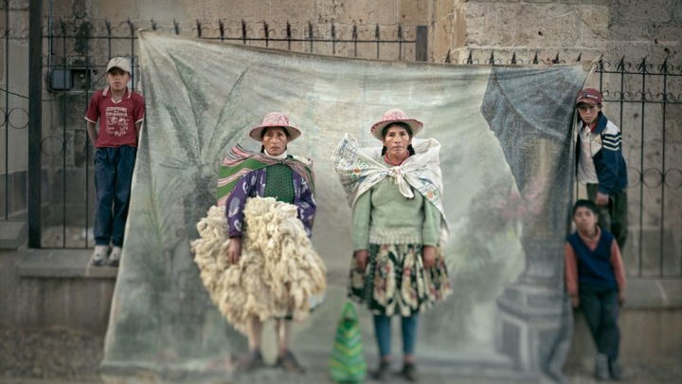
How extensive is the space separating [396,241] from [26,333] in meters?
2.94

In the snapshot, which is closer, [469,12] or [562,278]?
[562,278]

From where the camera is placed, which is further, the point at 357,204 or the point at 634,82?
the point at 634,82

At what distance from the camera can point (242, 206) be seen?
496 centimetres

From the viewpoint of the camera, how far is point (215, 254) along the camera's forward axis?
16.5 feet

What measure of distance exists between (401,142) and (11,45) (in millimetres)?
4593

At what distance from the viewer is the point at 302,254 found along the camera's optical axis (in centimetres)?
482

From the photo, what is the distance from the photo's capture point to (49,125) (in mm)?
8664

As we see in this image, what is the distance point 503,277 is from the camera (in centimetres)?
545

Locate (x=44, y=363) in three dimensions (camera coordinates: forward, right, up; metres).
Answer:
(5.41, -2.03, -1.17)

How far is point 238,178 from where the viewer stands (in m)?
5.12

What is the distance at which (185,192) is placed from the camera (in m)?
5.42

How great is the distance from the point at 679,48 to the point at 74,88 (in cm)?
633

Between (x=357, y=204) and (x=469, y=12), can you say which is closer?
(x=357, y=204)

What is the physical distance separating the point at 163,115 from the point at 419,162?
1804 millimetres

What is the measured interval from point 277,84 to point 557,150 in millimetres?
2039

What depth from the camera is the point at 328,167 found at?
5559mm

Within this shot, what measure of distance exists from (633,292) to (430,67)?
87.4 inches

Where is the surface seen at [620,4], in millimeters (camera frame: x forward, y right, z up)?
(7770, 2750, 1843)

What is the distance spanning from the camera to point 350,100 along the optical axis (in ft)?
18.4

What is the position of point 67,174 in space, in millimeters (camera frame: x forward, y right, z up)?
(8781, -3034, 189)
